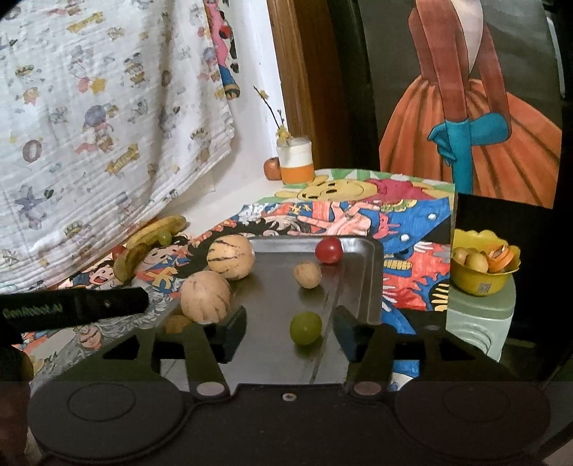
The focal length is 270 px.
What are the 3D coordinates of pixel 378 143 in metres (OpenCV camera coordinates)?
(0.277, -0.323, 0.762)

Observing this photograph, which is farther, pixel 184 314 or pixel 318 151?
pixel 318 151

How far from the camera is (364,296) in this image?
23.6 centimetres

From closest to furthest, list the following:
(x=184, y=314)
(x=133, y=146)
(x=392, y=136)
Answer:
(x=184, y=314) → (x=133, y=146) → (x=392, y=136)

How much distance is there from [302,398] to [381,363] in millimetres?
25

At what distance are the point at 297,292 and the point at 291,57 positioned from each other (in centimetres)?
59.6

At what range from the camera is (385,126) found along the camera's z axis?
71.9 centimetres

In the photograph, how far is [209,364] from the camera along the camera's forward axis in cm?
6.5

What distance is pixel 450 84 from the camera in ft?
1.764

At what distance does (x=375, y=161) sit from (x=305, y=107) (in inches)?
12.19

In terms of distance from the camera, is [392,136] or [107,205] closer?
[107,205]

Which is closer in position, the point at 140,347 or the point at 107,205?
the point at 140,347

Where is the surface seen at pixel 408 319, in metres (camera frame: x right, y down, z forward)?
(0.102, 0.062, 0.207)

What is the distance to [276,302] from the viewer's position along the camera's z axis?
10.34 inches

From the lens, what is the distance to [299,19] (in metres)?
0.499

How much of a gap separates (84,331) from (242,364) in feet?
0.698

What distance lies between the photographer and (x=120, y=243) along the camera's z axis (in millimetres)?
419

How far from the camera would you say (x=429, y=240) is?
0.295 metres

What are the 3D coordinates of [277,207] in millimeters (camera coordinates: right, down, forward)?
(-21, -70, 470)

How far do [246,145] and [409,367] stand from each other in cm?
62.7

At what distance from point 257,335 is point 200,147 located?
42.3cm

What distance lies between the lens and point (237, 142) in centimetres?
62.5

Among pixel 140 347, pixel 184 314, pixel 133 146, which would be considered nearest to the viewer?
pixel 140 347
